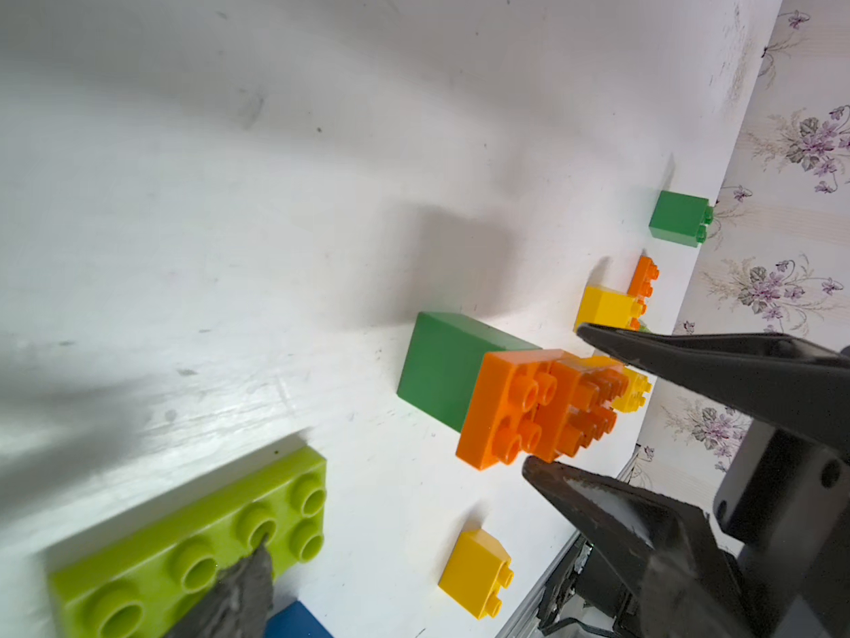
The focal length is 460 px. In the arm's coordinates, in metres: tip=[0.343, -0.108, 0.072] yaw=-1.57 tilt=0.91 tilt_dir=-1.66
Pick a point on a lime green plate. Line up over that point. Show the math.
Lime green plate: pixel (186, 562)
Spot straight below the gripper: (274, 436)
Error right in the picture ≈ -0.032 m
Error up in the picture ≈ -0.006 m
Picture right, in the arm's axes = (cos(yaw), sin(yaw)) = (cos(-1.57), sin(-1.57)) = (0.001, -1.000)
Picture up, in the arm's axes = (-sin(yaw), cos(yaw)) = (1.000, 0.001)
Move = error right · picture right + error up · picture up = -0.032 · (0.001, -1.000) + (-0.006) · (1.000, 0.001) = (-0.006, 0.032) m
New position = tip + move = (0.343, -0.108) + (-0.006, 0.032) = (0.337, -0.076) m
Distance to move = √((-0.006)² + 0.032²) = 0.033 m
Lined up already (within 0.02 m)? 0.033 ≥ 0.02, so no
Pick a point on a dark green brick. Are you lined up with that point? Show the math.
Dark green brick: pixel (448, 364)
Spot straight below the gripper: (274, 436)
Error right in the picture ≈ 0.058 m
Error up in the picture ≈ -0.003 m
Picture right, in the arm's axes = (cos(yaw), sin(yaw)) = (cos(-1.57), sin(-1.57)) = (0.001, -1.000)
Picture up, in the arm's axes = (-sin(yaw), cos(yaw)) = (1.000, 0.001)
Move = error right · picture right + error up · picture up = 0.058 · (0.001, -1.000) + (-0.003) · (1.000, 0.001) = (-0.003, -0.058) m
New position = tip + move = (0.343, -0.108) + (-0.003, -0.058) = (0.340, -0.166) m
Distance to move = √((-0.003)² + (-0.058)²) = 0.058 m
Lined up (within 0.02 m)? 0.058 ≥ 0.02, so no
